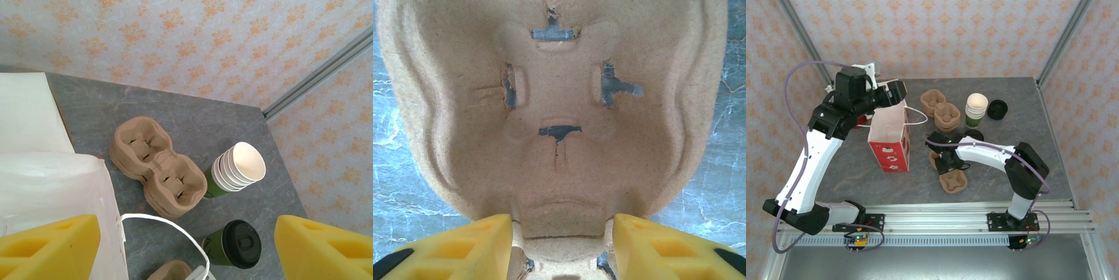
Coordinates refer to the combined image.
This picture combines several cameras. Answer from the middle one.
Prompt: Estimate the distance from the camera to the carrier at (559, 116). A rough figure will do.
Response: 12 centimetres

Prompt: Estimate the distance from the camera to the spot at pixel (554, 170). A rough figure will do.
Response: 10 centimetres

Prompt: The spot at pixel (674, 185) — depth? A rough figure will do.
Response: 9 centimetres

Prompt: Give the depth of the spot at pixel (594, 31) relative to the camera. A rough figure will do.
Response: 10 centimetres

